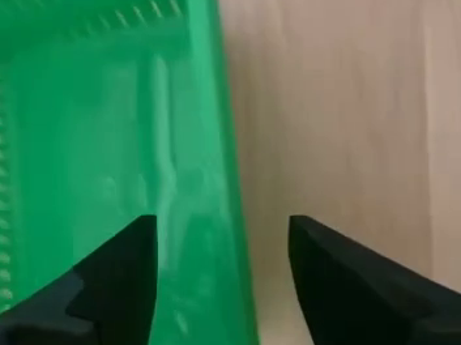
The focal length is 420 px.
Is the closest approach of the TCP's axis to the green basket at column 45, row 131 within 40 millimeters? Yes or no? no
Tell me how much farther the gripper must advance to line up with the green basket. About 72 millimeters.
